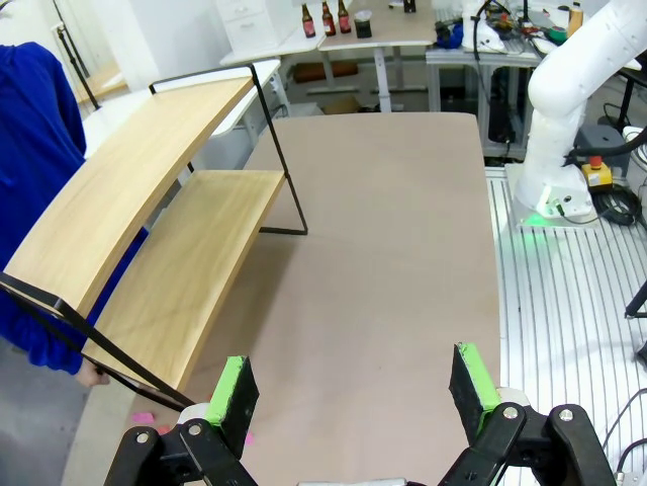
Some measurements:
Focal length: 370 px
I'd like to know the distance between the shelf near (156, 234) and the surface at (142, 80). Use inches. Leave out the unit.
63.5
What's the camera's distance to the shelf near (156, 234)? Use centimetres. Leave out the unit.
58.1
